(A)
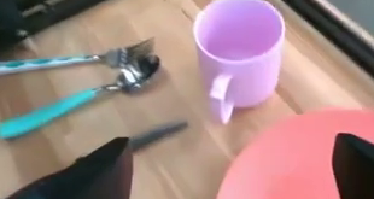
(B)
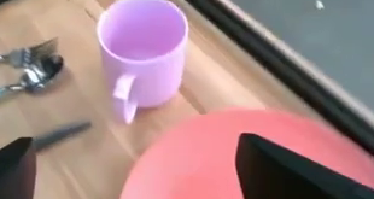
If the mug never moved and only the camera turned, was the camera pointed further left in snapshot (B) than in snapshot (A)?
No.
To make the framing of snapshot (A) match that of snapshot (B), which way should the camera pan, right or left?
Right.
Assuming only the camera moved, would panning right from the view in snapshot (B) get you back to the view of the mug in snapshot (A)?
No.
